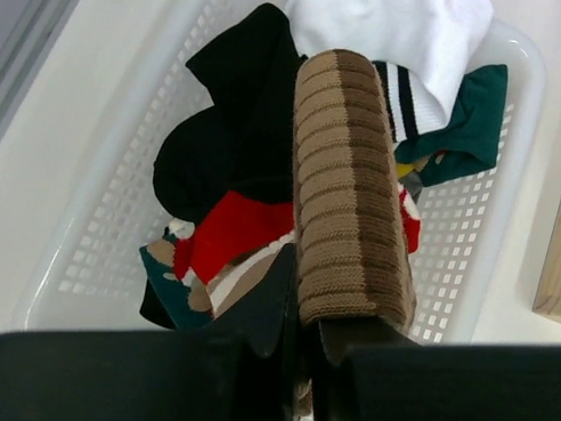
Distance of the point at x=454, y=29 from camera < 50 cm? Yes or no? Yes
For this photo, is the point at x=464, y=23 or the point at x=33, y=197 closer to the camera? point at x=464, y=23
Taking depth into account, what's the distance between the point at x=122, y=283 and the point at x=258, y=31 (centimetres)? A rough figure will do. Number only. 21
Work out how far the point at x=536, y=270 is from the camera's viewpoint. (Unit: centimetres) A rough figure will do. Number only. 39
What is the depth value of the point at x=122, y=283 (centimetres)? A rough figure will do. Number only. 35
Measure how far the point at x=536, y=270 and the point at x=27, y=140 are from each other. (Unit: centimetres) A rough figure will do. Number only. 47
The point at x=258, y=31 or the point at x=27, y=140: which one is nearer the camera? point at x=258, y=31
